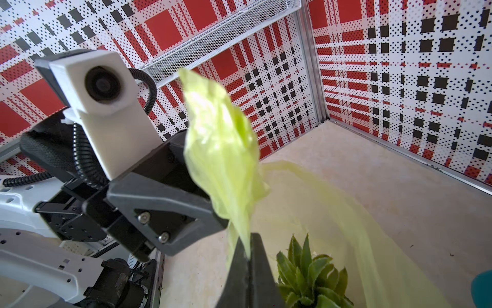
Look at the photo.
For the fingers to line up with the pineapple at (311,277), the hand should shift 6 cm right.
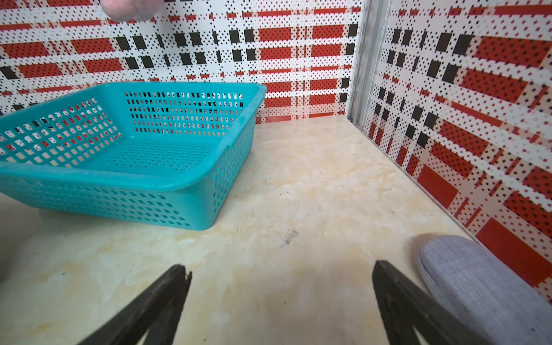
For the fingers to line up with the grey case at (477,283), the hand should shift 16 cm right.
